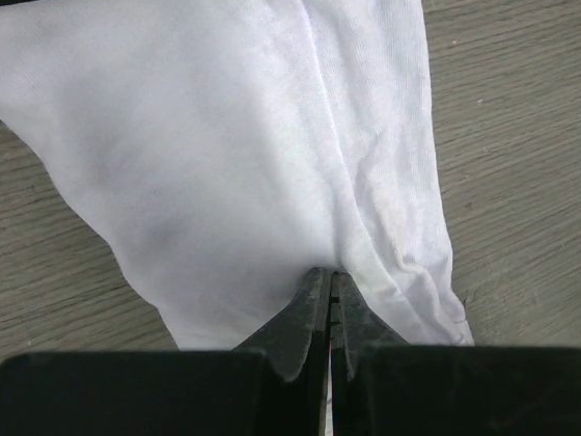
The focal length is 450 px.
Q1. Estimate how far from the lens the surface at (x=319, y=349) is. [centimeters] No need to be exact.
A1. 9 centimeters

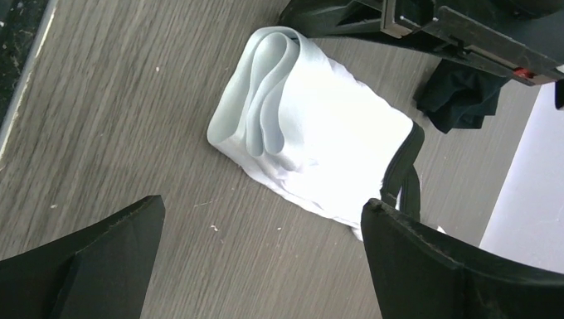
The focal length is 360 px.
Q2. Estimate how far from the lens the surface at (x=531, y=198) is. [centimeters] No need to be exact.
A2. 63 centimeters

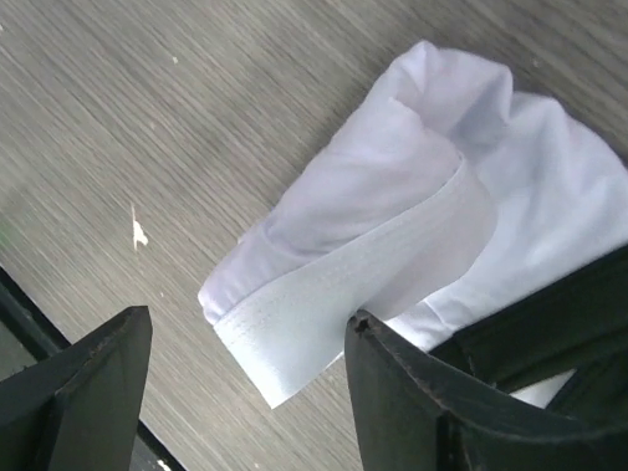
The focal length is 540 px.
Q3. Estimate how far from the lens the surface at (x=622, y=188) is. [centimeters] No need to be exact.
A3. 15 centimeters

